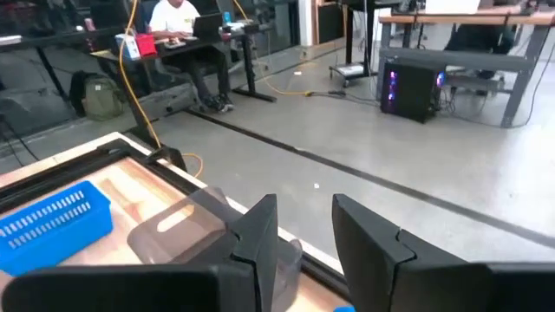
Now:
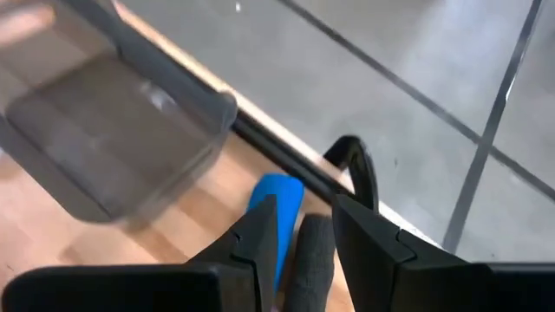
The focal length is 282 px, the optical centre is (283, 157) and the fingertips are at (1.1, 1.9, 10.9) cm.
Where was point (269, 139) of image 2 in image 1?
[329, 273]
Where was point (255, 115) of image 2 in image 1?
[317, 256]
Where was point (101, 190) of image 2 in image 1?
out of view
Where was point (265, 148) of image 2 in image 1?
[328, 282]
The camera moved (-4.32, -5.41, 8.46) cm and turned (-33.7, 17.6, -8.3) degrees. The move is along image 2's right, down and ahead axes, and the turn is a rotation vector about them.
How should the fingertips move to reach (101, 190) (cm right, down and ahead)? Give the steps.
In image 1: out of view, so can't triangulate
Depth ≈ 25.2 cm
Right of the camera ≈ -16.5 cm
Down from the camera ≈ 3.0 cm
Offset = (right, down, depth) − fingertips = (-16.5, 3.0, 25.2) − (1.1, 1.9, 10.9) = (-17.6, 1.1, 14.3) cm
Between the fingers? no
